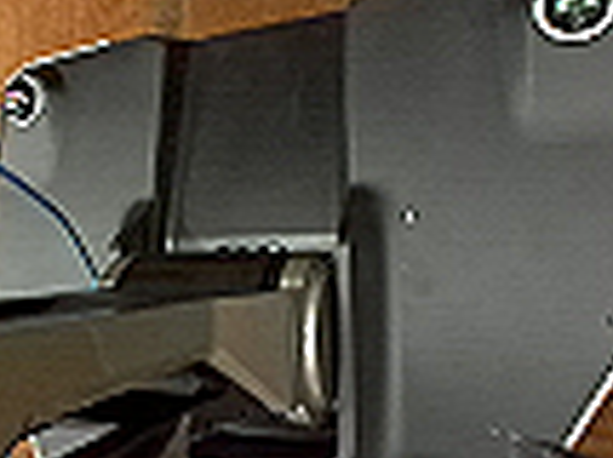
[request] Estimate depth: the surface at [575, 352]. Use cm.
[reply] About 36.0 cm.
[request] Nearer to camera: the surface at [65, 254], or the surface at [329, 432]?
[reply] The surface at [329, 432].
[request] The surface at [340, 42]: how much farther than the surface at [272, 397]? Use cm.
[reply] About 15.7 cm.
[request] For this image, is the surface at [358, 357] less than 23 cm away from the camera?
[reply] No.
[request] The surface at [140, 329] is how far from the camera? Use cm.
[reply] About 21.2 cm.
